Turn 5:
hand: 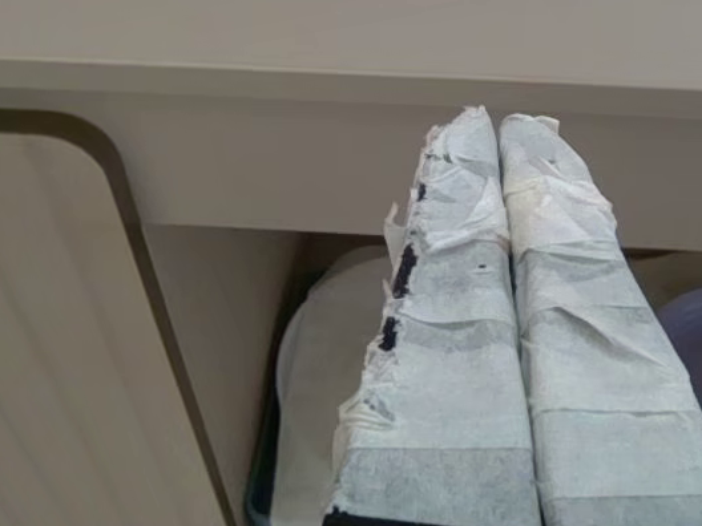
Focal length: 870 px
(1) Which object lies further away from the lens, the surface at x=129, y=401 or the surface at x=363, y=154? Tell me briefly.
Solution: The surface at x=129, y=401, it's more distant.
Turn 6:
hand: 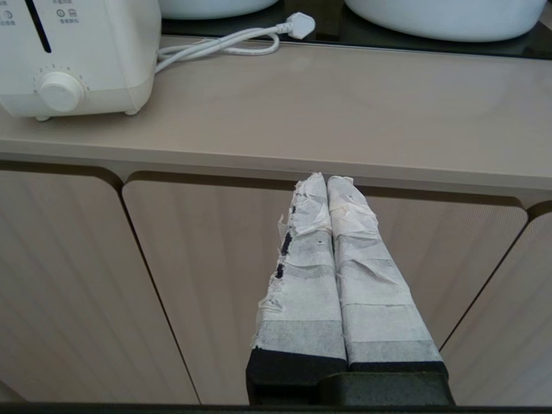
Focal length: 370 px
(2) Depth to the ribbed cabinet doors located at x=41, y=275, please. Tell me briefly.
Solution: Roughly 50 centimeters.
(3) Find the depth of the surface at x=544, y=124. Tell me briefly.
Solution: 39 centimeters, roughly.
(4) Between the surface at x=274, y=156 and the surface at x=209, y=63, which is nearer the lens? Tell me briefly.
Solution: That's the surface at x=274, y=156.
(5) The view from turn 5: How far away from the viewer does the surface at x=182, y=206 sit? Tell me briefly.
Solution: It's roughly 41 centimeters from the lens.
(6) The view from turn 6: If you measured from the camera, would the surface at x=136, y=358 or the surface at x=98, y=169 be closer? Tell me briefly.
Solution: The surface at x=98, y=169 is closer to the camera.
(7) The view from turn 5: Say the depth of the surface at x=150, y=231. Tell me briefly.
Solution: It's about 44 centimeters away.
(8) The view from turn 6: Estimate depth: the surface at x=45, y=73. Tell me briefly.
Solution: I'd estimate 31 centimeters.
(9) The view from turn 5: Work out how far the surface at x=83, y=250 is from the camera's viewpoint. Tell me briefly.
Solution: Close to 42 centimeters.
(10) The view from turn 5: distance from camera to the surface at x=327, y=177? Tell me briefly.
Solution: About 38 centimeters from the camera.
